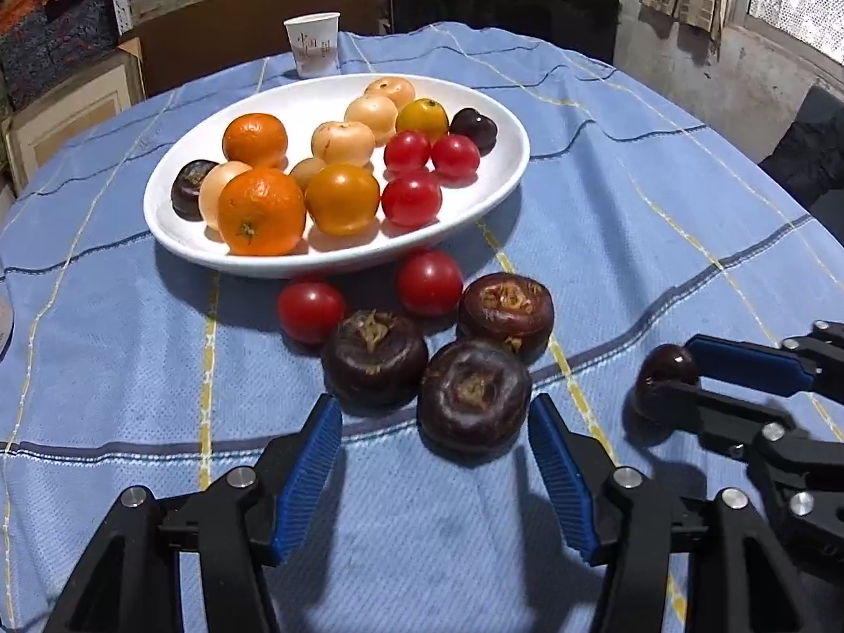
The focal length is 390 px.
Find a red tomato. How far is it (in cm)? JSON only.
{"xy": [430, 281], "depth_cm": 16.2}
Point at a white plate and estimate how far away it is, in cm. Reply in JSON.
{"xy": [311, 102], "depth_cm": 30.1}
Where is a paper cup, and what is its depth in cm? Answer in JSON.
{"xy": [315, 31], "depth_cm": 37.1}
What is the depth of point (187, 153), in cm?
23.2
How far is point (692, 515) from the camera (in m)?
0.064
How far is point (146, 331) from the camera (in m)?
0.166
